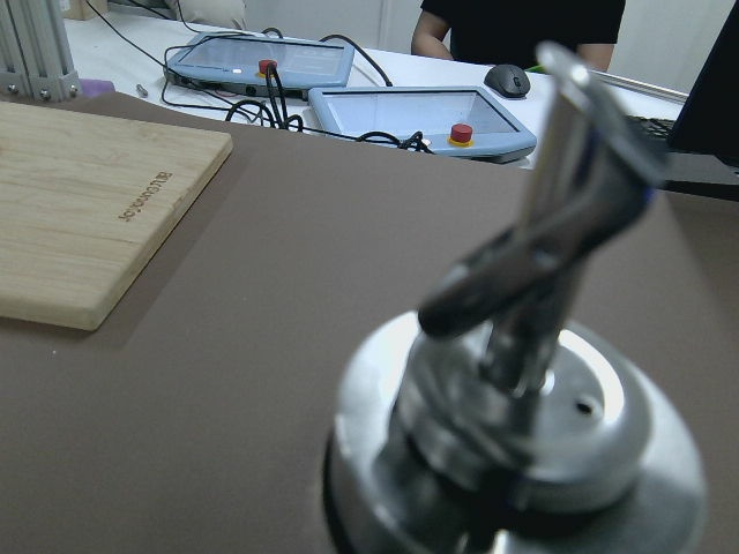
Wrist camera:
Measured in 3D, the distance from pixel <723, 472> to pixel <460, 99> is 70.3 cm.
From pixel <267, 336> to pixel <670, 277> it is 29.8 cm.
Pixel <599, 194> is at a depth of 15.2 cm.
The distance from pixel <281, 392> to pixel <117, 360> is 9.0 cm.
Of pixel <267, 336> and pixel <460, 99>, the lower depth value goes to pixel <267, 336>.
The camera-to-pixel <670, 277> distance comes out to 39.7 cm.
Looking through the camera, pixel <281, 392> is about 27.9 cm away.
